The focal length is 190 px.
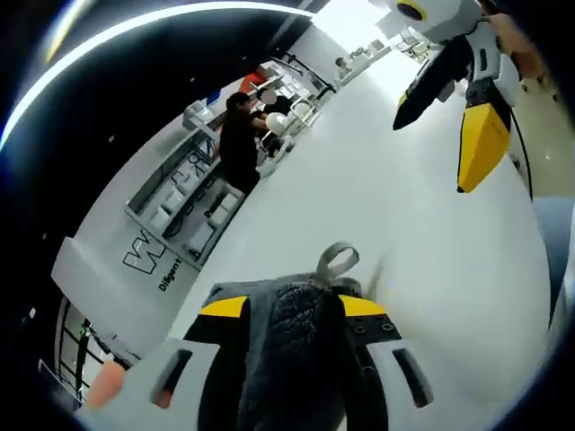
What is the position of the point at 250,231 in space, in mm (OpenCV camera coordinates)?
(-125, 50, 582)

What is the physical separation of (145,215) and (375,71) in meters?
2.974

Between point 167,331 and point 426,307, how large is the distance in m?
2.886

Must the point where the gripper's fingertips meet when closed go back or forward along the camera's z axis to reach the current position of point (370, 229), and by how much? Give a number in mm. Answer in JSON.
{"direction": "forward", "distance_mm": 59}

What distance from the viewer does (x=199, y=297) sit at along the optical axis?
2.008 feet

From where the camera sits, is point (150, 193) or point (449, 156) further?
point (150, 193)

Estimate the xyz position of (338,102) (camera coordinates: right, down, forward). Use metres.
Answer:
(0.270, -0.638, 0.922)

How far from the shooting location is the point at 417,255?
0.120 metres

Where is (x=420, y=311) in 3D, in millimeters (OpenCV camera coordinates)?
(85, 63, 91)

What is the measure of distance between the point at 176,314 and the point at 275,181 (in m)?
2.456

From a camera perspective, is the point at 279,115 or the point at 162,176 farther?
the point at 162,176

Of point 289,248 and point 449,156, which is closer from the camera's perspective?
point 449,156

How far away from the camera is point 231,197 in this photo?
2611 mm

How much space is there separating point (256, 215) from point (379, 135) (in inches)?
19.12

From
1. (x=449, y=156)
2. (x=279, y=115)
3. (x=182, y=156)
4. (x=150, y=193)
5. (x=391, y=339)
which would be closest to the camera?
(x=391, y=339)

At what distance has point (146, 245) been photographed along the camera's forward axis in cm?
206.3

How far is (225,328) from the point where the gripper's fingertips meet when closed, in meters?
0.057

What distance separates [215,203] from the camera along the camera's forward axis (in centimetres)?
281.2

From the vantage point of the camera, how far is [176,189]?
2.144m

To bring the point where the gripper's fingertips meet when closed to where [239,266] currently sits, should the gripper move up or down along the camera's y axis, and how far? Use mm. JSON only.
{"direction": "down", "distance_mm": 77}

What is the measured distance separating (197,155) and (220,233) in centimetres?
147.8

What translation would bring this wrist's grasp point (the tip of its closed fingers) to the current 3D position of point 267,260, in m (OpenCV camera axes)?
(-0.040, 0.033, 0.216)

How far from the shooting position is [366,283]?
146 millimetres

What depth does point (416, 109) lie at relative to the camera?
15.0 centimetres

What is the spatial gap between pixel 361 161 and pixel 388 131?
0.250 feet

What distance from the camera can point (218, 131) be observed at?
314.3cm

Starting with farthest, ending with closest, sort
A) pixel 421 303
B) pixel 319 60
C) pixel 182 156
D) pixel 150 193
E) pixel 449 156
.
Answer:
1. pixel 319 60
2. pixel 182 156
3. pixel 150 193
4. pixel 449 156
5. pixel 421 303
